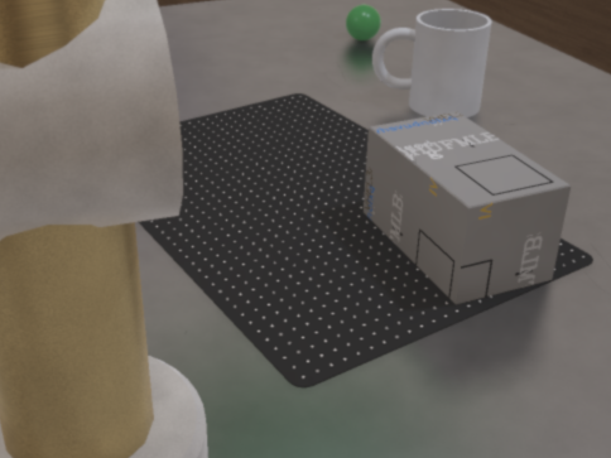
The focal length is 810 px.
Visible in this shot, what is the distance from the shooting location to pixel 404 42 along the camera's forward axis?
0.93 m

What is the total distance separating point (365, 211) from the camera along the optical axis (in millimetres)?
591

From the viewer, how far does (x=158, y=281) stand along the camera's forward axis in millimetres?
517

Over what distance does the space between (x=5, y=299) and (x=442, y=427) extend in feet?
0.76

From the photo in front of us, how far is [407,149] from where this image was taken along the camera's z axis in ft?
1.74

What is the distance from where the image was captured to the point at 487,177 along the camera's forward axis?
498 millimetres

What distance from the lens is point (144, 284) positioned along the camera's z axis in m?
0.51

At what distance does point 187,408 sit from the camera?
37.2cm

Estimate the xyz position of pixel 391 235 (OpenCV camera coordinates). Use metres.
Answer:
(0.059, 0.004, 0.560)

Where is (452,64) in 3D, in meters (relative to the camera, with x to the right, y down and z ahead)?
(0.128, -0.143, 0.718)

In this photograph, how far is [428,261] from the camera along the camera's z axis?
0.52 m
